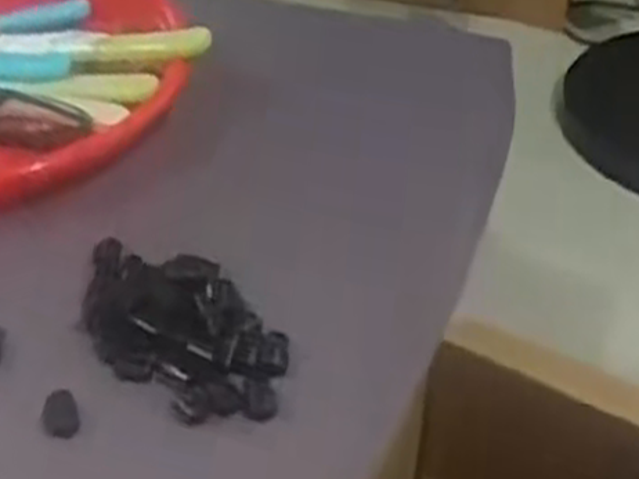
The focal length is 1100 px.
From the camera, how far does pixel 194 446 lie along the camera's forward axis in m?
0.46

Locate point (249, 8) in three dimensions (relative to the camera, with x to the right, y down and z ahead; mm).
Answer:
(-51, -167, 793)

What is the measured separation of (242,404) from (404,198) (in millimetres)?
506

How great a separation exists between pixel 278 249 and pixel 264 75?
214 mm

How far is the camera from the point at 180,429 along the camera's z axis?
46.1 cm

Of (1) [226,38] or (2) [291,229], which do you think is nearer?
(1) [226,38]

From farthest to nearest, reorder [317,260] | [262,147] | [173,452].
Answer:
[317,260] > [262,147] > [173,452]

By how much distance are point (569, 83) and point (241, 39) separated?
1.18 metres

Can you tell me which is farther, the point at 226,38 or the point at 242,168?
the point at 242,168

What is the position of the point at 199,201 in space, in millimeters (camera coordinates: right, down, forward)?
(-104, -33, 953)

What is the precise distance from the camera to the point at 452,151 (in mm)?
895

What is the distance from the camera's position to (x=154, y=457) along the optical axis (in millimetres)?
464

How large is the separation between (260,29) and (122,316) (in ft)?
1.24

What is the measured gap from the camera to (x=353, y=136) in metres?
0.87

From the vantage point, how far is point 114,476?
46.7 centimetres

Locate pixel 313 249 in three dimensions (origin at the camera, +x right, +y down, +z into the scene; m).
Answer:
(-0.006, 0.009, 1.000)

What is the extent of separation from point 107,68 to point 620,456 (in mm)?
540

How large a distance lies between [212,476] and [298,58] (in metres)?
0.45

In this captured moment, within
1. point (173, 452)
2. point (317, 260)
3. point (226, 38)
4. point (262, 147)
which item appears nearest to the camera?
point (173, 452)

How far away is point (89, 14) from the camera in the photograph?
74.0 centimetres

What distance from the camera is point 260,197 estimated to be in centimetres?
94.9

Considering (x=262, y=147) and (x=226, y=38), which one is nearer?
(x=226, y=38)

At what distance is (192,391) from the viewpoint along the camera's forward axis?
18.33 inches
